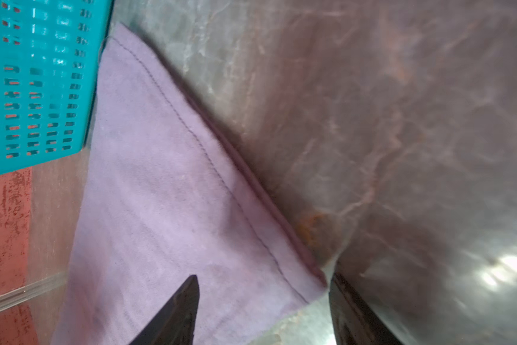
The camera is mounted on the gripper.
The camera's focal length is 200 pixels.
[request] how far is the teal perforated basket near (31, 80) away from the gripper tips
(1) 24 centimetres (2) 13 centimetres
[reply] (1) 24 centimetres
